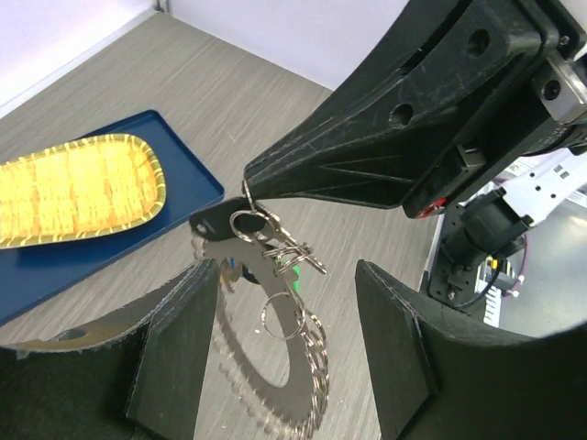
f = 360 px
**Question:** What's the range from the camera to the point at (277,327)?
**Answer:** The point at (277,327) sits about 18.6 in away.

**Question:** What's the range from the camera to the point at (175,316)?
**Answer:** The point at (175,316) sits about 3.7 in away.

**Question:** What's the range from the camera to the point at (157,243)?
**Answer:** The point at (157,243) sits about 19.7 in away.

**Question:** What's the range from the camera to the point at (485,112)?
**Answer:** The point at (485,112) sits about 5.0 in away.

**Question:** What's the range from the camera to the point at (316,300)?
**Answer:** The point at (316,300) sits about 19.8 in away.

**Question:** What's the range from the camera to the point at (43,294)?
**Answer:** The point at (43,294) sits about 17.1 in away.

